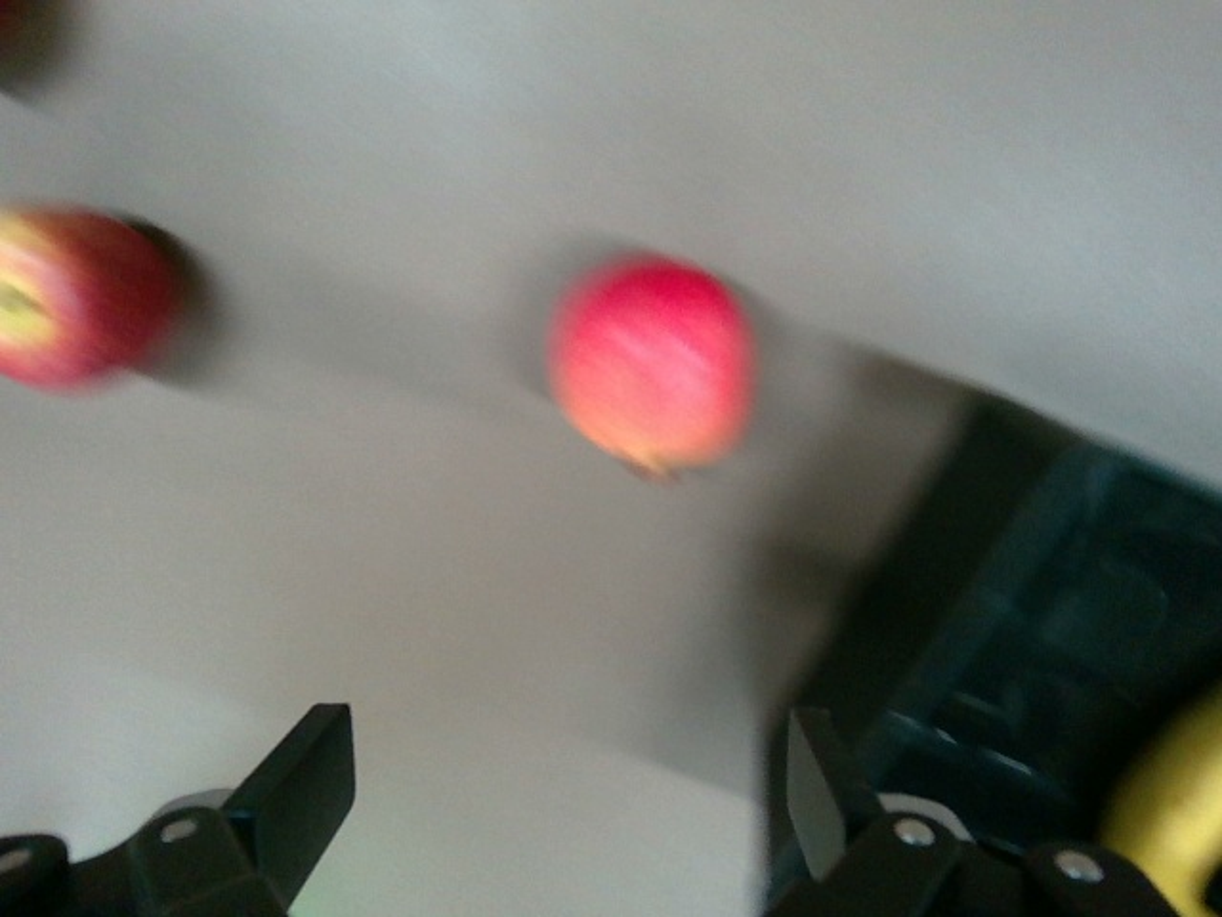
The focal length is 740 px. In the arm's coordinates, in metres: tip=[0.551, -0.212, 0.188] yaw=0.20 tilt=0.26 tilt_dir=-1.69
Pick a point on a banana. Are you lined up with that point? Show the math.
Banana: pixel (1165, 812)
Going straight down, the gripper lands at: (628, 460)
Gap right in the picture ≈ 0.253 m
Gap up in the picture ≈ -0.160 m
Picture right, in the arm's axes = (cos(yaw), sin(yaw)) = (cos(0.20), sin(0.20)) = (0.980, 0.199)
Picture up, in the arm's axes = (-sin(yaw), cos(yaw)) = (-0.199, 0.980)
Move = gap right × picture right + gap up × picture up = 0.253 × (0.980, 0.199) + (-0.160) × (-0.199, 0.980) = (0.280, -0.106) m
Goal = tip + move = (0.551, -0.212) + (0.280, -0.106) = (0.831, -0.318) m
Distance to move = √(0.280² + (-0.106)²) = 0.299 m
Lined up (within 0.02 m)? 0.299 ≥ 0.02, so no
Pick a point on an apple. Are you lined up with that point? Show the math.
Apple: pixel (86, 285)
Going straight down, the gripper lands at: (628, 460)
Gap right in the picture ≈ -0.206 m
Gap up in the picture ≈ 0.089 m
Picture right, in the arm's axes = (cos(yaw), sin(yaw)) = (cos(0.20), sin(0.20)) = (0.980, 0.199)
Picture up, in the arm's axes = (-sin(yaw), cos(yaw)) = (-0.199, 0.980)
Move = gap right × picture right + gap up × picture up = -0.206 × (0.980, 0.199) + 0.089 × (-0.199, 0.980) = (-0.220, 0.046) m
Goal = tip + move = (0.551, -0.212) + (-0.220, 0.046) = (0.331, -0.166) m
Distance to move = √((-0.220)² + 0.046²) = 0.225 m
Lined up (within 0.02 m)? 0.225 ≥ 0.02, so no
